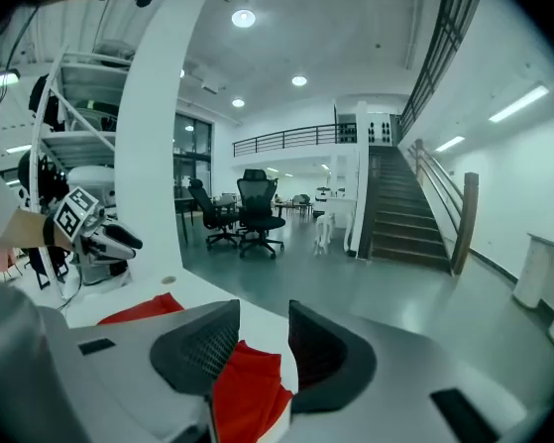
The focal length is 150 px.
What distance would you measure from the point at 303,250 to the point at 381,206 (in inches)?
65.43

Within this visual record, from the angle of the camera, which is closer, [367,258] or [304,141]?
[367,258]

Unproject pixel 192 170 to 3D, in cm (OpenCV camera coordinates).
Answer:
(-359.8, -221.9, 571.3)

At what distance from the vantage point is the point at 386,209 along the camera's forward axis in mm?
2337

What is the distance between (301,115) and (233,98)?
3.003 m

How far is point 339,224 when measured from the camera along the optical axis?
11.631ft

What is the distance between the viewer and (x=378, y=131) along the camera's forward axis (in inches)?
205.75

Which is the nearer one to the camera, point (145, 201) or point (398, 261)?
point (145, 201)

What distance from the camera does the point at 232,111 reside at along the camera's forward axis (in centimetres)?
590.2

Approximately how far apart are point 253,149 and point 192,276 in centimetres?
711.8

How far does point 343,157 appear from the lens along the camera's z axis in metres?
5.081

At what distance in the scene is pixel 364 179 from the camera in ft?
5.646

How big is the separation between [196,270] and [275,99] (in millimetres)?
6991

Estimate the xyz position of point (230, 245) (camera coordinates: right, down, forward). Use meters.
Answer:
(-0.725, 0.371, 2.237)

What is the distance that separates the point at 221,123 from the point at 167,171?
24.434 ft

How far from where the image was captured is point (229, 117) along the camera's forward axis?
6062 millimetres

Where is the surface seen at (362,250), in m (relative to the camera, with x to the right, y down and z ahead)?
(1.119, 0.367, 1.806)

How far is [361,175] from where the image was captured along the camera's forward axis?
176.0 centimetres

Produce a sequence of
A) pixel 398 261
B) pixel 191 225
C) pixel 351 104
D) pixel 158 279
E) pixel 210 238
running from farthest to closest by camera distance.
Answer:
pixel 351 104
pixel 191 225
pixel 210 238
pixel 398 261
pixel 158 279

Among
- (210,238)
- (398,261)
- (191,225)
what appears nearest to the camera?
(398,261)

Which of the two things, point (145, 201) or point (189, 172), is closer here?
point (145, 201)

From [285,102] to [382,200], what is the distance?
5.766 meters

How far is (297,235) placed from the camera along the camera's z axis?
2852 mm
